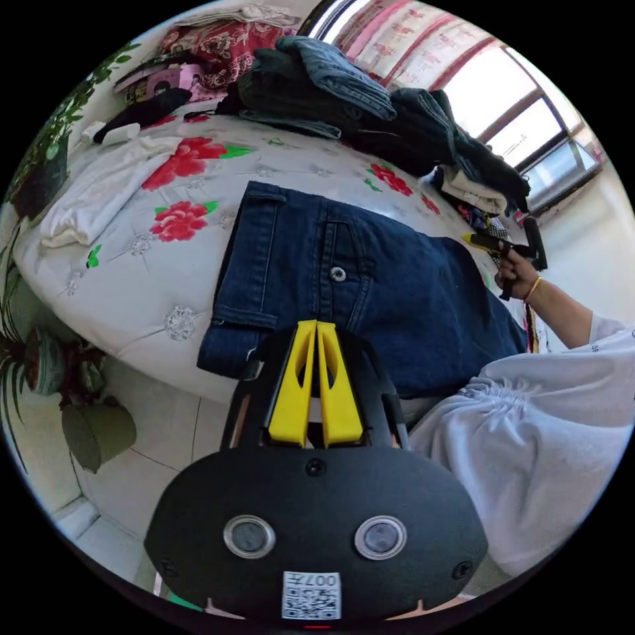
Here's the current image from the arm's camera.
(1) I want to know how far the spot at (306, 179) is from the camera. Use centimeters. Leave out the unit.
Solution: 35.1
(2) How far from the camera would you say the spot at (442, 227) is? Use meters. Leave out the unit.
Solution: 0.564
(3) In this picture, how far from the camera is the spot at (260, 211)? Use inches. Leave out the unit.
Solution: 9.3
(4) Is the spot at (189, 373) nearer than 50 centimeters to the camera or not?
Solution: yes
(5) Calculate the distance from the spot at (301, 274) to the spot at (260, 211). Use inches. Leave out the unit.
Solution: 4.8
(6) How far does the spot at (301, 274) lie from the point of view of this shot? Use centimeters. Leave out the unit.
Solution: 23.1
